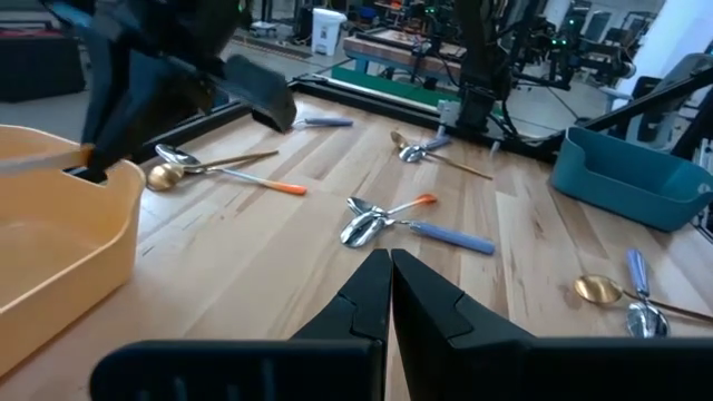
- Where is the gold spoon at pixel (597, 289) left-right relative to the gripper fingers, and how far? Use a full sentence.
- The left/right gap between the gripper fingers and the gold spoon at pixel (597, 289) measures 22.8 cm to the right.
- Would moving the gripper 30 cm in its pointing direction leave it still before the yellow bin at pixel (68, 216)?
- no
- The yellow bin, left or right of the fingertips, and how much? Use a full sentence.
- Seen from the wrist camera, the yellow bin is offset from the fingertips by 24.6 cm to the left.
- What's the camera depth reading for the gold spoon at pixel (597, 289)? Use a full sentence.
- The distance between the lens and the gold spoon at pixel (597, 289) is 35.8 cm.
- by how far is the gold spoon at pixel (597, 289) above or below the gripper axis in the wrist cam image
Use a full sentence.
- In the tool frame, the up-or-down offset from the tool line to the gold spoon at pixel (597, 289) is 14.7 cm down.
